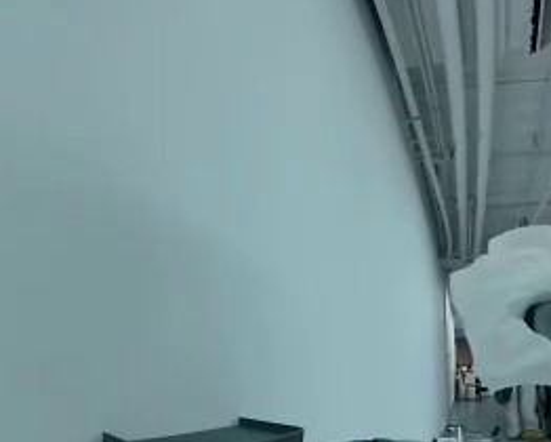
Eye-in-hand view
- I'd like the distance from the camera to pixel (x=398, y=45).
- Its depth is about 1277 millimeters.
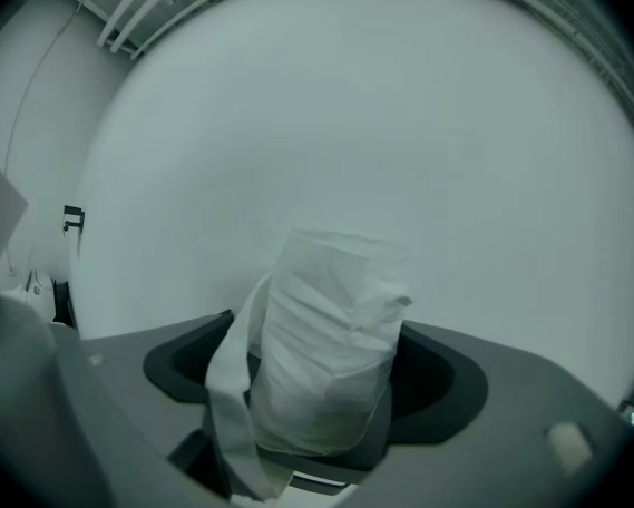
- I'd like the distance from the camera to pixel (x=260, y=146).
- Its depth is about 155 millimeters.
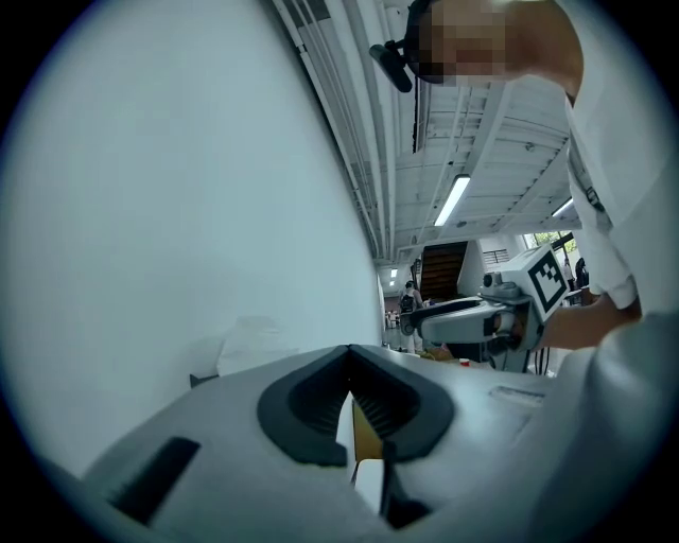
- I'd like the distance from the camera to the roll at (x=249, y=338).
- Its depth is about 256 millimeters.
